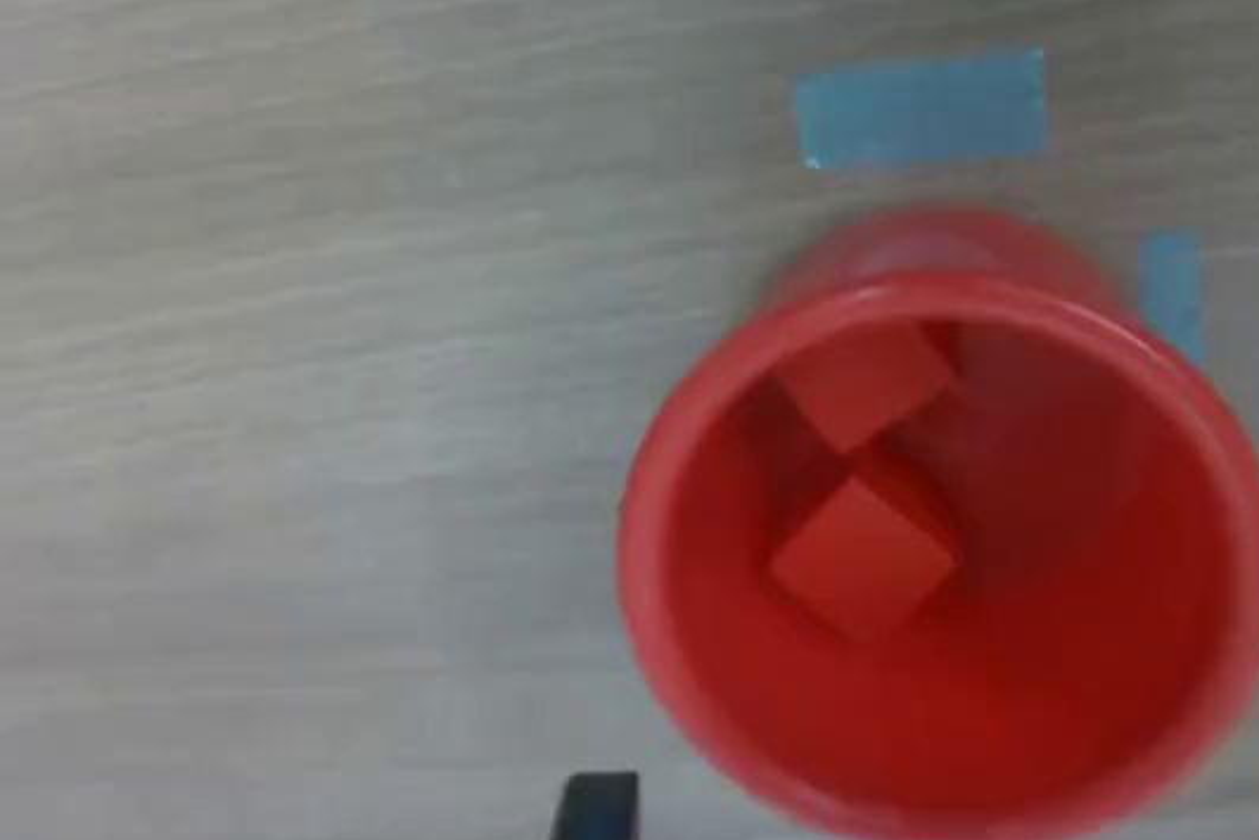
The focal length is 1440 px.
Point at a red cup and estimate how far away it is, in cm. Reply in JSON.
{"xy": [1087, 656], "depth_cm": 24.7}
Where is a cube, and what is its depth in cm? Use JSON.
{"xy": [878, 544], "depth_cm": 26.1}
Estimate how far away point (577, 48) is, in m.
0.263
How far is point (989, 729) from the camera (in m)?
0.242
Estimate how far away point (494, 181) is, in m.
0.273
